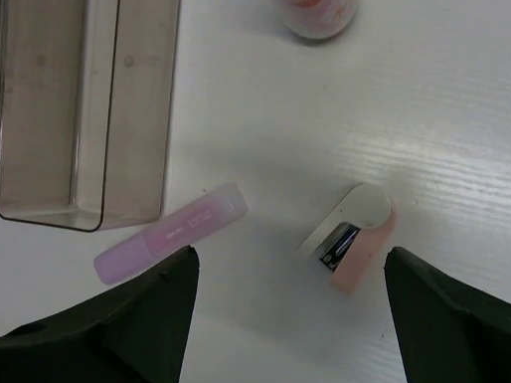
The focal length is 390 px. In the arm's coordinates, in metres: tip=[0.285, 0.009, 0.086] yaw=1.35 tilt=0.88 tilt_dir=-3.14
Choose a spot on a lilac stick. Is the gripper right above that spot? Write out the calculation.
Lilac stick: at (170, 234)
Going straight down, the gripper lands at: (327, 237)
Offset right in the picture ≈ -0.105 m
Offset up in the picture ≈ -0.001 m
Picture right, in the arm's axes = (cos(yaw), sin(yaw)) = (cos(1.35), sin(1.35)) = (0.219, 0.976)
Picture up, in the arm's axes = (-sin(yaw), cos(yaw)) = (-0.976, 0.219)
Move = offset right × picture right + offset up × picture up = -0.105 × (0.219, 0.976) + (-0.001) × (-0.976, 0.219) = (-0.022, -0.103) m
New position = tip + move = (0.285, 0.009) + (-0.022, -0.103) = (0.263, -0.094) m
Distance to move = √((-0.022)² + (-0.103)²) = 0.105 m
Lined up (within 0.02 m)? 0.105 ≥ 0.02, so no
